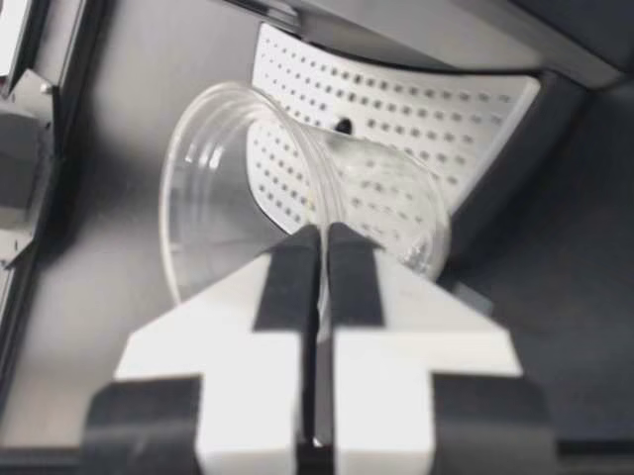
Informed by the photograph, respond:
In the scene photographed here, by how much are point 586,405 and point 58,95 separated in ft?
1.87

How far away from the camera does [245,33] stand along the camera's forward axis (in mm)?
431

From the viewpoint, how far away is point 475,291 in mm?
272

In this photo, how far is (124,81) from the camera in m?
0.56

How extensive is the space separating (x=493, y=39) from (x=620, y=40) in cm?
4.8

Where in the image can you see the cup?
(229, 198)

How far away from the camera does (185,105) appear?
1.561 ft

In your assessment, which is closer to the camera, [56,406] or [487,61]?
[487,61]

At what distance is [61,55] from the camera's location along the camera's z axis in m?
0.65

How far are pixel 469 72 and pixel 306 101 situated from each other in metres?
0.10

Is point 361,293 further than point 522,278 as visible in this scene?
No

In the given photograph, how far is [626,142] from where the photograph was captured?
234 millimetres

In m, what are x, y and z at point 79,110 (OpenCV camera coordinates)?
(-0.233, -0.136, 0.628)

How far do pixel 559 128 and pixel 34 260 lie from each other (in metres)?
0.57

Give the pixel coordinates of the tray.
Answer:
[416, 99]

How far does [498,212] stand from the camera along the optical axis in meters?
0.27

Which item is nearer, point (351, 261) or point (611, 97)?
point (351, 261)

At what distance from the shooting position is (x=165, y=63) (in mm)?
508

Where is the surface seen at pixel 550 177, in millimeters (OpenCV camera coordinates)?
(95, -28, 254)
